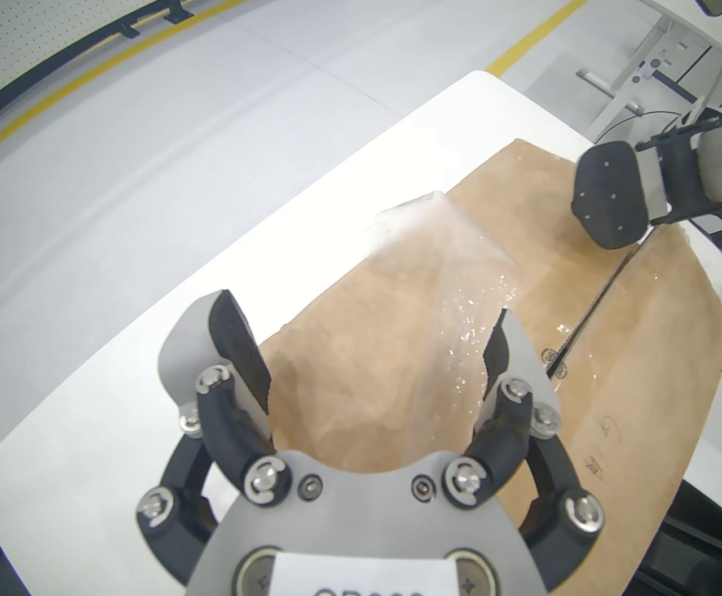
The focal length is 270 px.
Could you estimate how far the point located at x=620, y=395 is from the camera? 14.6 centimeters
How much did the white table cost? The photo doesn't show what the table cost, so I can't tell.
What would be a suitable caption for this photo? A robot gripper reaches over a white table covered with brown paper and clear plastic.
How far is the spot at x=287, y=378 from where the picture was taken? 14.3 centimeters
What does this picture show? It shows a gripper's open fingers above a white table with a brown sheet and a clear plastic film on it, with another gripper at the right and a pale floor with yellow lines beyond.
Less than 7 centimeters from the camera: is that where the spot at x=299, y=348 is? nope
